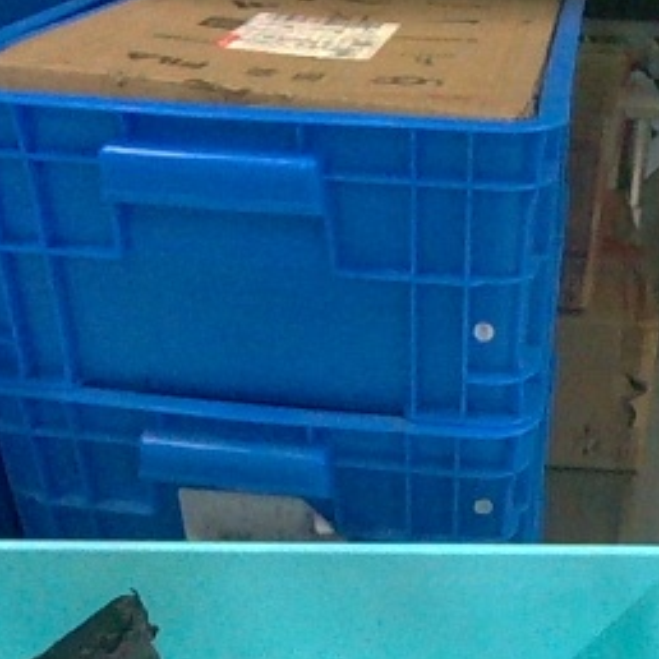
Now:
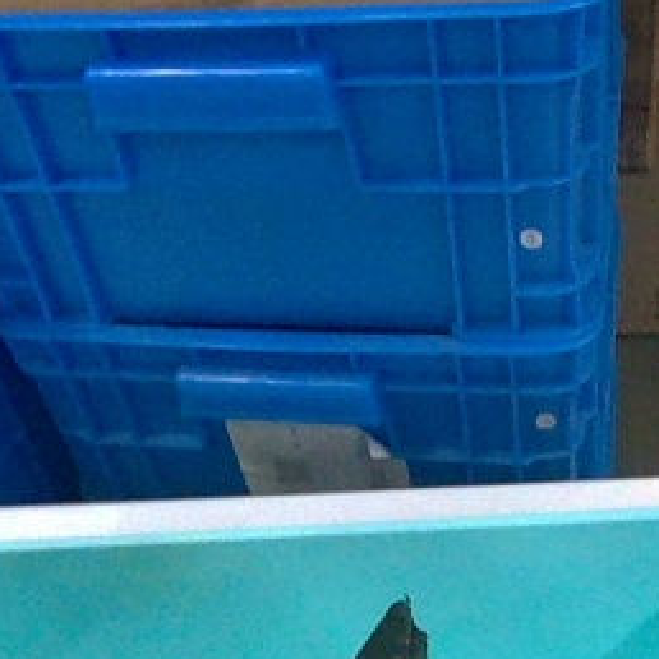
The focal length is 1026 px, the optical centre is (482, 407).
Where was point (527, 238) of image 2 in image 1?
[480, 331]
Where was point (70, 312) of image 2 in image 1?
[44, 371]
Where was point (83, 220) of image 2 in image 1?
[71, 284]
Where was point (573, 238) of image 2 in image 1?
[520, 335]
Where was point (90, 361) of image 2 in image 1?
[56, 420]
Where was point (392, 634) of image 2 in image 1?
on the gripper
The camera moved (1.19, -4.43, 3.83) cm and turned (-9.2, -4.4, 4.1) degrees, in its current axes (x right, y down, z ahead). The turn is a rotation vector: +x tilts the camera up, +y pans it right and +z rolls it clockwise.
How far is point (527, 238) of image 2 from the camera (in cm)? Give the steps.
In image 1: (480, 331)
Lens distortion: small
Corrected for the turn = (480, 331) rotated by (9.2, 4.4, -4.1) degrees = (548, 159)
Disparity in y = 159 − 238 = -79 px
Pixels from centre = 159 − 407 = -248 px
Depth = (focal length × move down − pixels from centre × move ahead) / disparity = (1026 × (-4.43) − (-248) × 3.83) / (-79) = (-4545.18 − (-949.84)) / (-79) = -3595.34 / (-79) = 45.5 cm
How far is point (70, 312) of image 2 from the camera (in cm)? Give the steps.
In image 1: (44, 371)
Lens distortion: small
Corrected for the turn = (44, 371) rotated by (9.2, 4.4, -4.1) degrees = (121, 236)
Disparity in y = 236 − 312 = -76 px
Pixels from centre = 236 − 407 = -171 px
Depth = (focal length × move down − pixels from centre × move ahead) / disparity = (1026 × (-4.43) − (-171) × 3.83) / (-76) = (-4545.18 − (-654.93)) / (-76) = -3890.25 / (-76) = 51.2 cm
